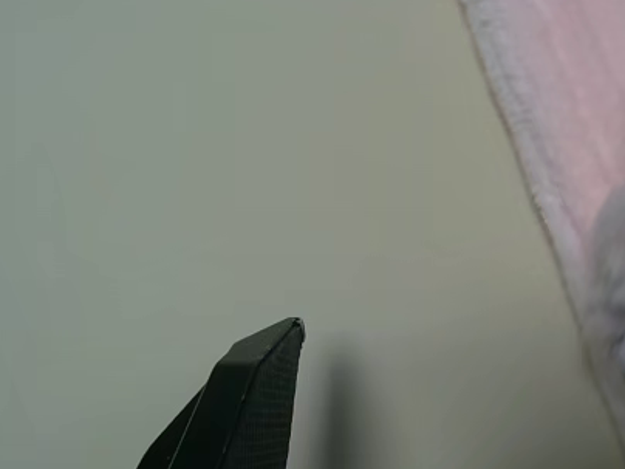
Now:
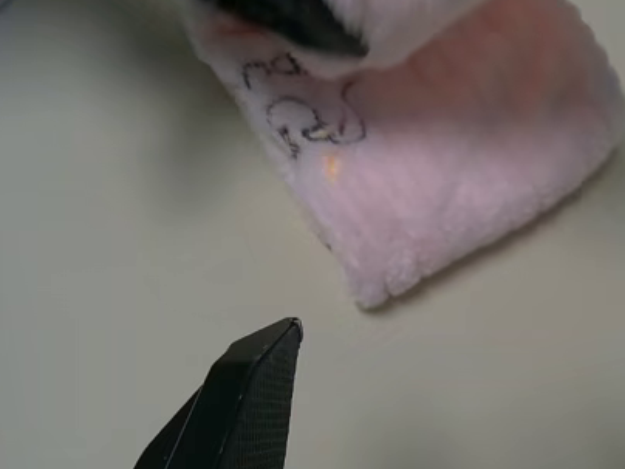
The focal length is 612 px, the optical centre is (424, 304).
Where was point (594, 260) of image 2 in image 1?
out of view
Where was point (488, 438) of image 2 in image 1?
out of view
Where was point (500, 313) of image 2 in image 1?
out of view
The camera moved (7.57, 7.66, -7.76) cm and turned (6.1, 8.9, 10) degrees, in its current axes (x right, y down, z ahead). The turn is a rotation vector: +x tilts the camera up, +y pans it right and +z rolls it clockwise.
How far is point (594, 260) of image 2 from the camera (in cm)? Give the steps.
Match in image 1: out of view, so can't triangulate
Depth ~ 24.2 cm
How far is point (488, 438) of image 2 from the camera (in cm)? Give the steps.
Match in image 1: out of view, so can't triangulate
Depth ~ 22.4 cm
